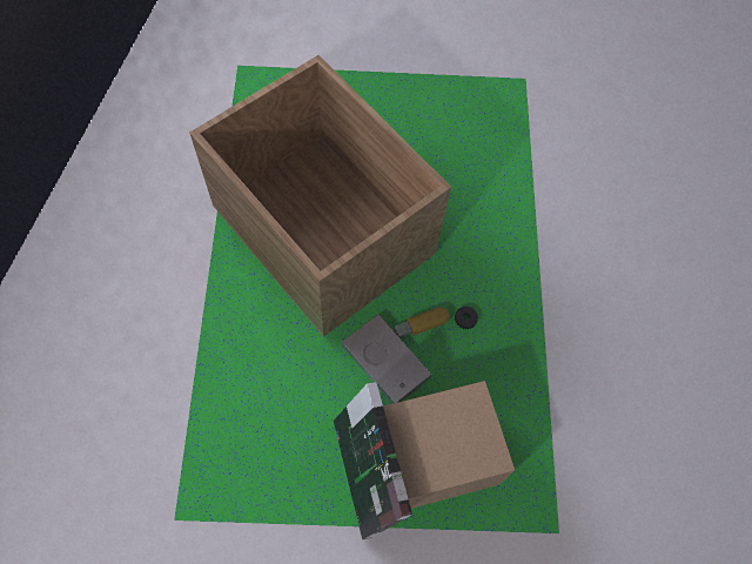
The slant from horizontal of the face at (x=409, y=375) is 0°.
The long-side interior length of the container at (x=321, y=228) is 182 mm.
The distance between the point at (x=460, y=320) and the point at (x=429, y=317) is 32 mm.
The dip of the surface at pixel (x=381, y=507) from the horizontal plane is 72°.
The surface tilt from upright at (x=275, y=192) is 90°.
